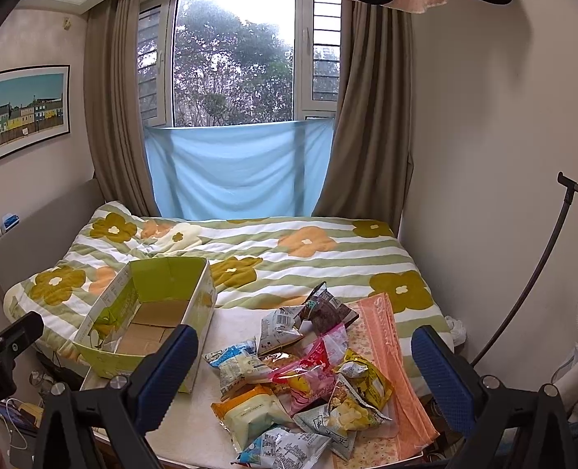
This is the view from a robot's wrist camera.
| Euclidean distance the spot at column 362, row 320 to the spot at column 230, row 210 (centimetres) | 131.2 |
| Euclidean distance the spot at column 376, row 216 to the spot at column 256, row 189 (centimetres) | 78.9 |
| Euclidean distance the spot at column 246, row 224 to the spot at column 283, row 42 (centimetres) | 119.5 |
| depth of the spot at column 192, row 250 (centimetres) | 114.8 |
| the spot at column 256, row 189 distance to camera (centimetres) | 162.8 |
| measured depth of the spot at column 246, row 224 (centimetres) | 134.8 |
